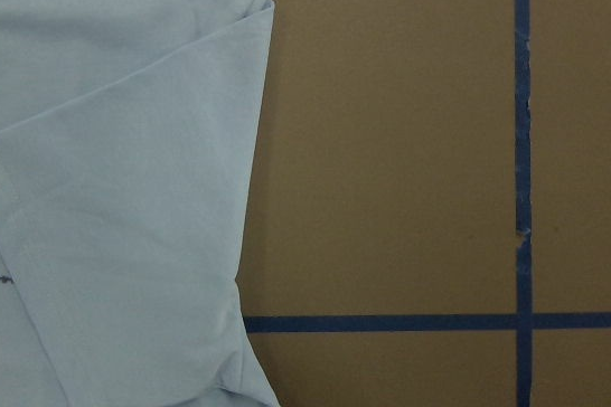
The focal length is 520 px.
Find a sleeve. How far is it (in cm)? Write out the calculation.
Location: (112, 193)
Edge pixels: (115, 81), (245, 362)
Apparent span = √((245 - 115)² + (362 - 81)²) = 310 px
True span ≈ 18.2 cm
Depth = focal length × true span / apparent span = 520 × 18.2 / 310 = 30.5 cm
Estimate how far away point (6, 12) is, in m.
0.306
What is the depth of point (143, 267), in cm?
29.9
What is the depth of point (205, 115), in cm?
31.0
